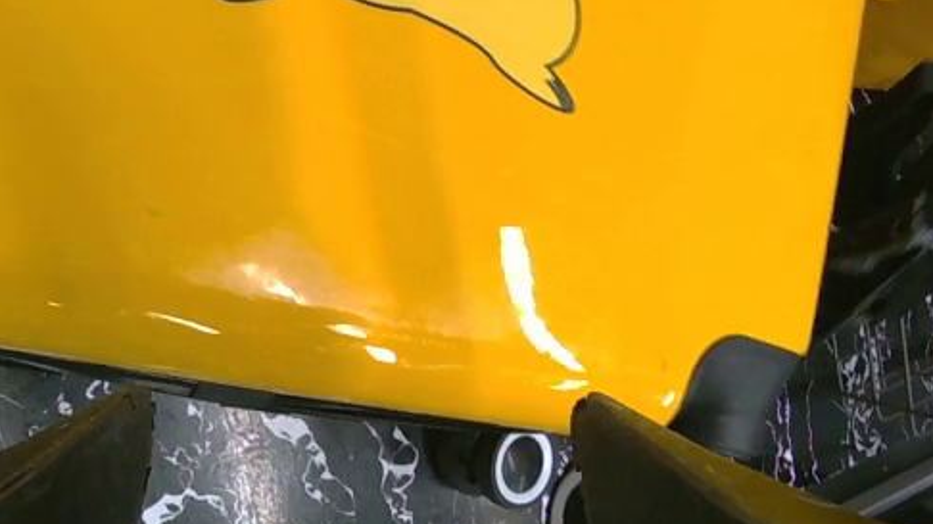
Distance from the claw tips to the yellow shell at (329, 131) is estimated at 0.076 m.
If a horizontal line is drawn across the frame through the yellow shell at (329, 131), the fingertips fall below it.
